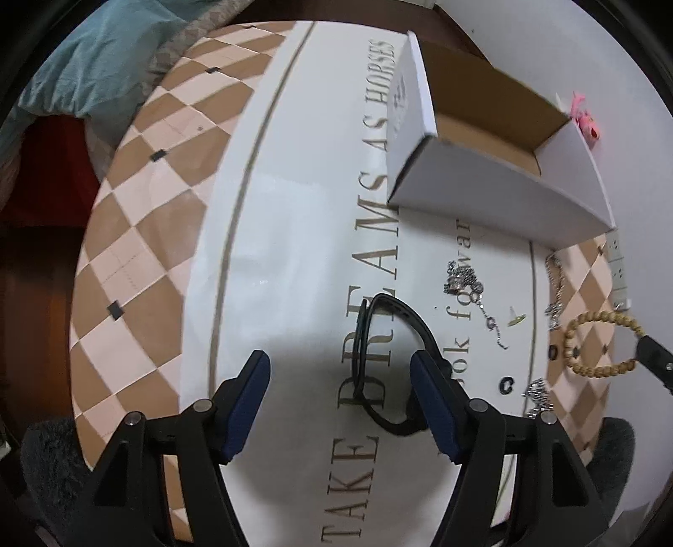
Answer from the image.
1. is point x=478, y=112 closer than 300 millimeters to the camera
yes
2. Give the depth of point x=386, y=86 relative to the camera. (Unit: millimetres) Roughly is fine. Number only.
184
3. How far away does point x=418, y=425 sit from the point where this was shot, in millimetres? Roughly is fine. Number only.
138
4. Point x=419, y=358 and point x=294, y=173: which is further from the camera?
point x=294, y=173
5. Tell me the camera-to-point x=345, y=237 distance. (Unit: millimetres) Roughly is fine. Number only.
153
